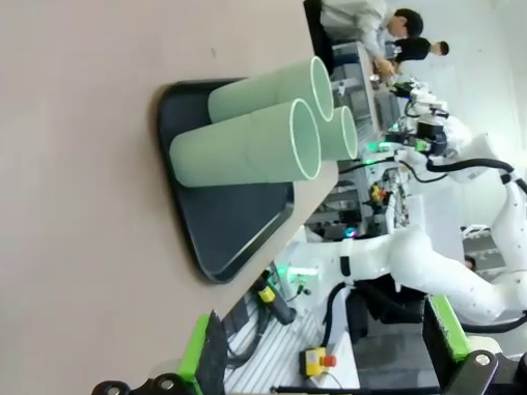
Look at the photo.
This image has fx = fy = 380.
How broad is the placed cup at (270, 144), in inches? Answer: 2.7
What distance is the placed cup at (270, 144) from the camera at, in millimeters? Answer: 361
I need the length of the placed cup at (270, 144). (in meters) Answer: 0.169
